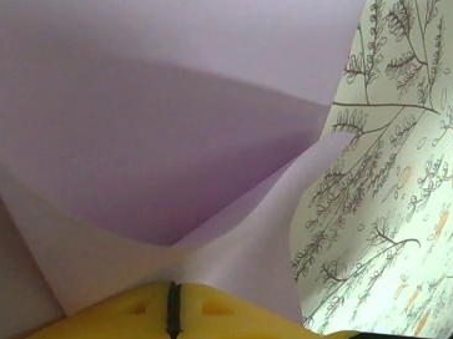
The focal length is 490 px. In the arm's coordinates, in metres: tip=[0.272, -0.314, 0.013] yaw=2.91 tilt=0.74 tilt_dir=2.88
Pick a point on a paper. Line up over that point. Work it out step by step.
Paper: at (134, 3)
Going straight down, the gripper lands at: (164, 301)
Gap right in the image ≈ -0.004 m
Gap up in the image ≈ 0.059 m
Image right, in the arm's axes = (cos(yaw), sin(yaw)) = (cos(2.91), sin(2.91)) = (-0.973, 0.230)
Image up, in the arm's axes = (-sin(yaw), cos(yaw)) = (-0.230, -0.973)
Move = gap right · image right + gap up · image up = -0.004 · (-0.973, 0.230) + 0.059 · (-0.230, -0.973) = (-0.010, -0.058) m
Target = tip + move = (0.272, -0.314) + (-0.010, -0.058) = (0.262, -0.372) m
Distance to move = √((-0.010)² + (-0.058)²) = 0.059 m
Lined up before moving (within 0.02 m)? 0.059 ≥ 0.02, so no
